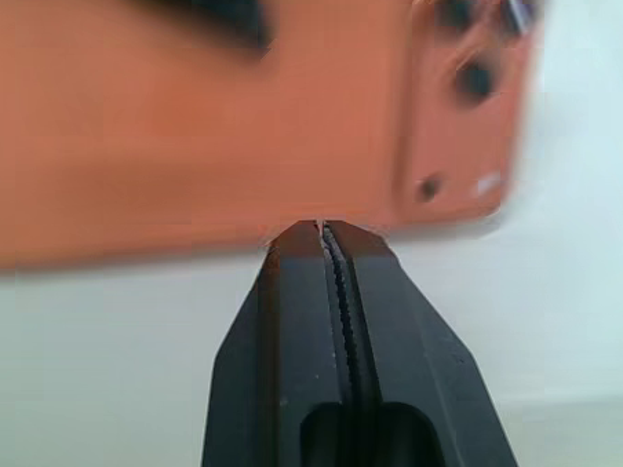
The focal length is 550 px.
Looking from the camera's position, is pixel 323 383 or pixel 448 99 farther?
pixel 448 99

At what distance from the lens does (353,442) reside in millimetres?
63

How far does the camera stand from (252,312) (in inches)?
2.85

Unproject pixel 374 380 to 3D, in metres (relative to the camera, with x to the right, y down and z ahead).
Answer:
(0.007, 0.016, 0.062)

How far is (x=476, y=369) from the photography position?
0.066 meters

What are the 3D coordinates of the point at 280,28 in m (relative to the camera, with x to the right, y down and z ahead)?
(-0.009, -0.062, 0.161)

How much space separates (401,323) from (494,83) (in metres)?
0.152

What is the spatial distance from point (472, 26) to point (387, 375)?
161 mm

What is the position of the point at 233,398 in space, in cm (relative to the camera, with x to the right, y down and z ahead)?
(-0.9, 1.9, 6.2)

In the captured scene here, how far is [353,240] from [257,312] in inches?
0.79

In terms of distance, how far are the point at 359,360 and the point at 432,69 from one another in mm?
145

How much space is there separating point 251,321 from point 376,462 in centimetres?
2.2

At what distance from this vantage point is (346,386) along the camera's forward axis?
0.063 m

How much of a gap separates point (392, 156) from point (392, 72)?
0.028 m

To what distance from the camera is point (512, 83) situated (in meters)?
0.198

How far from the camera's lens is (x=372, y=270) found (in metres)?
0.075

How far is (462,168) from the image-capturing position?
0.643ft

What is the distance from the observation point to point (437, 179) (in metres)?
0.193

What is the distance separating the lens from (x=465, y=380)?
0.064 metres
